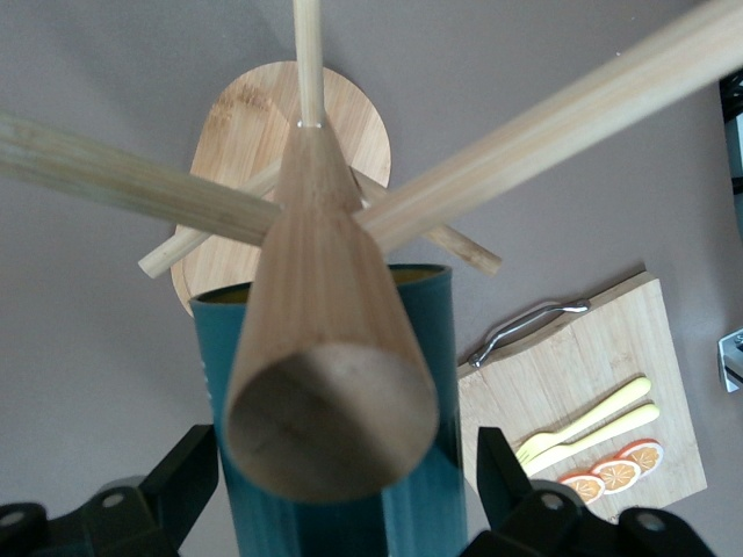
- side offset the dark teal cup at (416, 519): Right by 20 millimeters.
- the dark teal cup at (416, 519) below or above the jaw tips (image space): Below.
